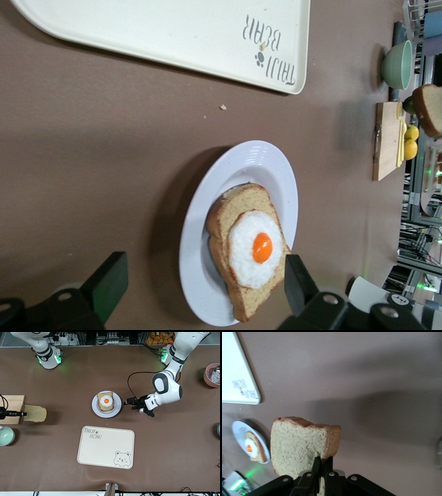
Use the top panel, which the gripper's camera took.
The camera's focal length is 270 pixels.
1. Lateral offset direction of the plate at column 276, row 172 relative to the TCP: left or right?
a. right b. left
a
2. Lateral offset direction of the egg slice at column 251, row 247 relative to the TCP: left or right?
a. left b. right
b
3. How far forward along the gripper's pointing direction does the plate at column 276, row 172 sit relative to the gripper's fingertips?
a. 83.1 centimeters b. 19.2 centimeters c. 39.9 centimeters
b
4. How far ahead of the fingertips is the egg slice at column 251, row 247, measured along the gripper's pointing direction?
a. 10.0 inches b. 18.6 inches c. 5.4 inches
c
